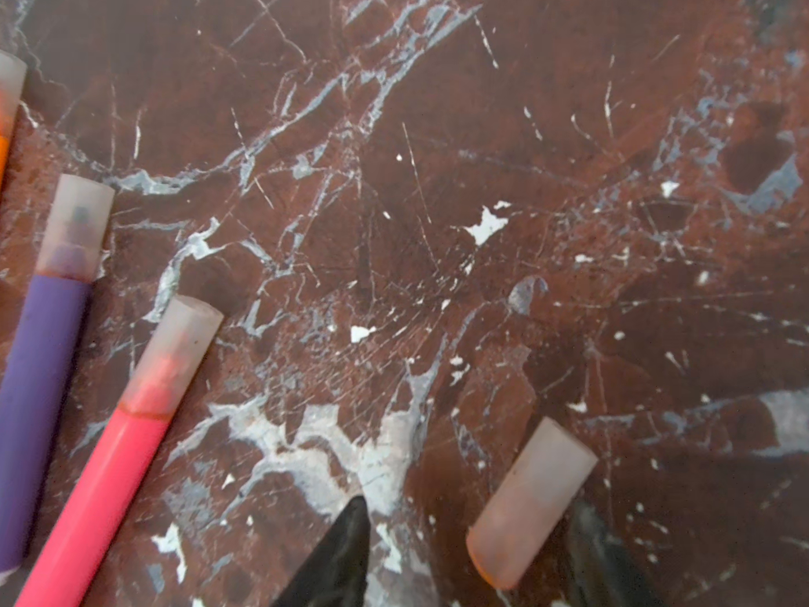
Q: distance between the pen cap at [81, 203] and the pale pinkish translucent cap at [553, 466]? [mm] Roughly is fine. 185 millimetres
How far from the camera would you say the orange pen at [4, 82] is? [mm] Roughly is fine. 172 millimetres
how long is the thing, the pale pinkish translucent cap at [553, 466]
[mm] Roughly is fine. 42 millimetres
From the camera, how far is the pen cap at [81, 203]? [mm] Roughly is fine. 145 millimetres
